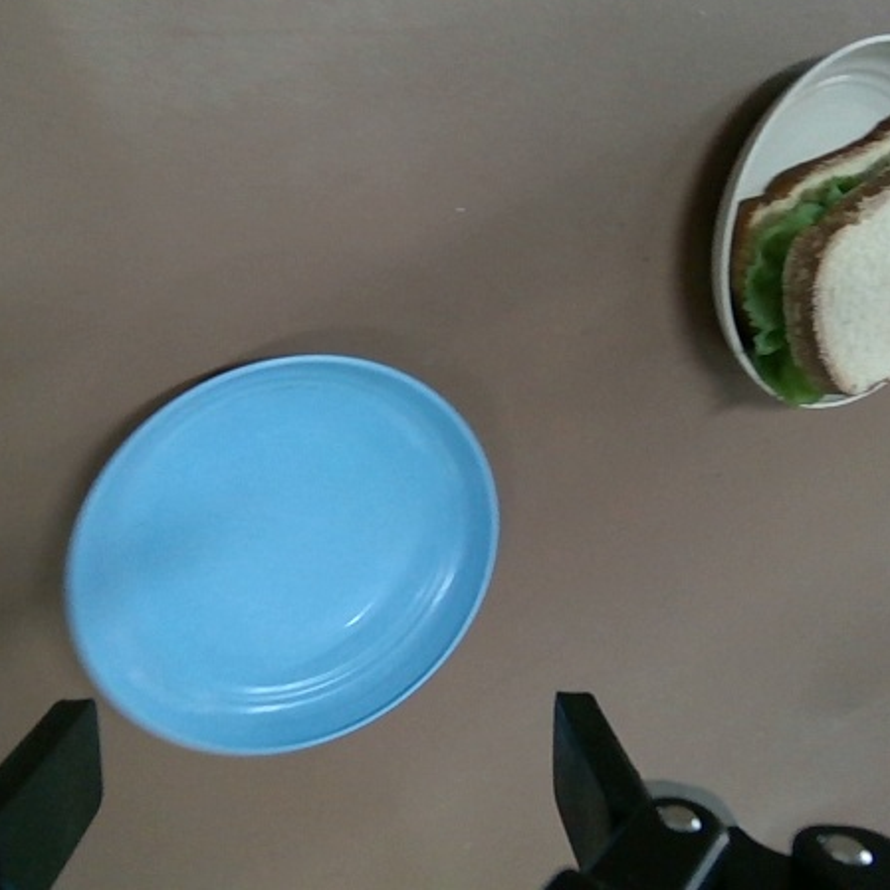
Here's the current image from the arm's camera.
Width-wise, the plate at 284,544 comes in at 202 millimeters.
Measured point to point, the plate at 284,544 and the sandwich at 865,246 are 320 millimeters apart.
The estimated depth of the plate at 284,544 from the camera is 364 millimeters.
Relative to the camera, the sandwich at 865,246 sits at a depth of 377 millimeters.
